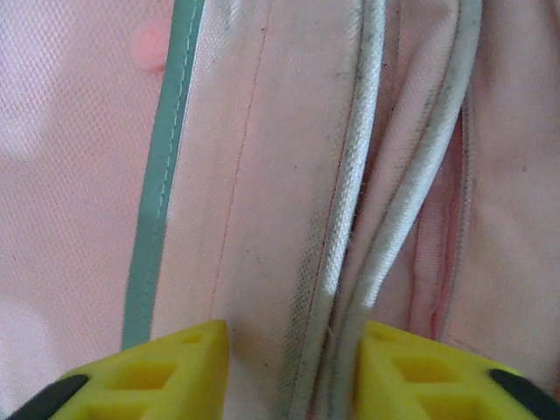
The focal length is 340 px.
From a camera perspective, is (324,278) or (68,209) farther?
(68,209)

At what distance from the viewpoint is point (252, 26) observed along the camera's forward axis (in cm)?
8.5

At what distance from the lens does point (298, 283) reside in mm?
80

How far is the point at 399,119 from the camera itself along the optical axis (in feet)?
0.244

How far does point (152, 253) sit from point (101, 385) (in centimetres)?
4.6

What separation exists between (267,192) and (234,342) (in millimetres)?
41

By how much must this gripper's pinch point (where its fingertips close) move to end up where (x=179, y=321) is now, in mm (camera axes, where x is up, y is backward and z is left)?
(1, -9, 32)

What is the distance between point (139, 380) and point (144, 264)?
4.1cm

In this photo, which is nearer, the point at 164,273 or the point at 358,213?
the point at 358,213

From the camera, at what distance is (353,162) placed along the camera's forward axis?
0.241ft

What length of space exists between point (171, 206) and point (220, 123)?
2.8 centimetres

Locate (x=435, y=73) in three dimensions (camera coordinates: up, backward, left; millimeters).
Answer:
(29, -73, -33)

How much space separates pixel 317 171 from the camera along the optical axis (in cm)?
7.8

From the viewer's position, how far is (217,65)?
0.090 m

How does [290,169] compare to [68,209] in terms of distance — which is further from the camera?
[68,209]

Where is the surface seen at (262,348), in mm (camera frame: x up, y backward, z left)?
(-35, -86, 4)

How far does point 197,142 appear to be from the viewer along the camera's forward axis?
94 mm

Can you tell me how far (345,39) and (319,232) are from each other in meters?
0.042

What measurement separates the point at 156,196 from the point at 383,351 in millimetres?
72

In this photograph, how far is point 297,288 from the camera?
0.262ft

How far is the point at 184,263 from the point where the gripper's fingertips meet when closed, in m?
0.035

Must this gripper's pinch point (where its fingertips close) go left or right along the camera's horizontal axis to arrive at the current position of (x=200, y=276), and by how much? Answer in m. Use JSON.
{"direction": "left", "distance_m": 0.024}

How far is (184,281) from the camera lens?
10.0 cm

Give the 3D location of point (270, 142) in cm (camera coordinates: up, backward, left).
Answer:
(1.6, -8.4, 0.2)
